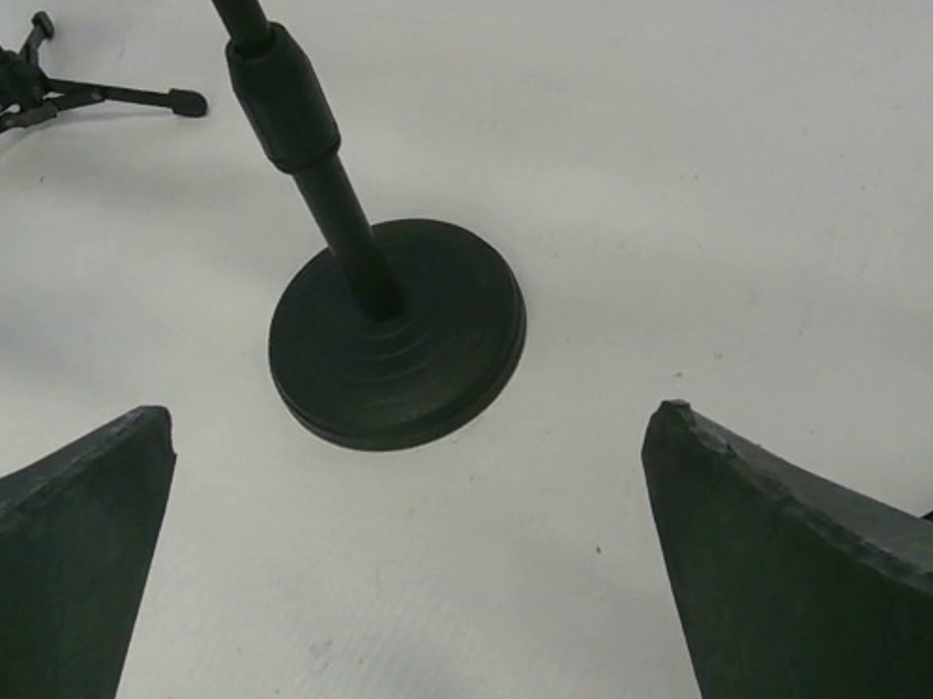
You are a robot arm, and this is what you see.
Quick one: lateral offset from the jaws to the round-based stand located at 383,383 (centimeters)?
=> 1.2 centimeters to the left
